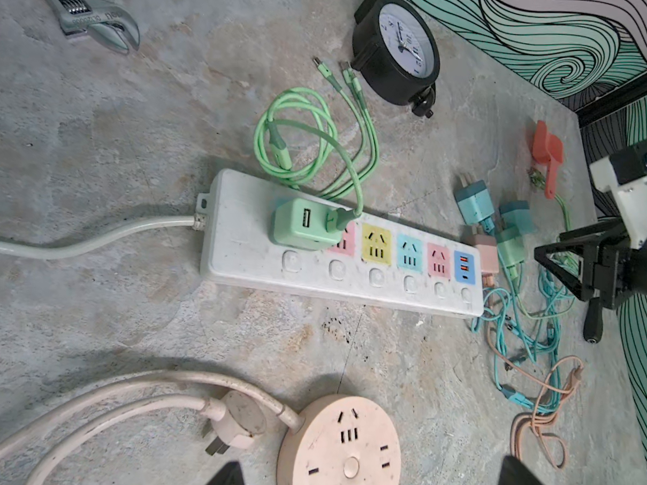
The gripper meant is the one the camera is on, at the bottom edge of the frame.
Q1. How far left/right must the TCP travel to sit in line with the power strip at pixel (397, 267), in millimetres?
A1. Right by 27 millimetres.

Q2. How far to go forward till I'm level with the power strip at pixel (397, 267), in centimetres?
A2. Around 25.3 centimetres.

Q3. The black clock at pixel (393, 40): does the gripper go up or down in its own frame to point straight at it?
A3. Up.

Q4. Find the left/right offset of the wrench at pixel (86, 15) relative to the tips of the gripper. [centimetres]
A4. Left by 19.7 centimetres.

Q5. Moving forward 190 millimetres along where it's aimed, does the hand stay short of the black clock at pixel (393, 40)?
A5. Yes.

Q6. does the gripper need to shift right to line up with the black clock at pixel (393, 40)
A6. Yes.

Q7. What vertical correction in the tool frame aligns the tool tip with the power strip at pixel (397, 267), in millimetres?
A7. Down by 68 millimetres.

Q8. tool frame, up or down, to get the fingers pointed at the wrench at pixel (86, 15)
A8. Up.

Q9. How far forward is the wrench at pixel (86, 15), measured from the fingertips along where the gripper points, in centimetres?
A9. Around 24.2 centimetres.

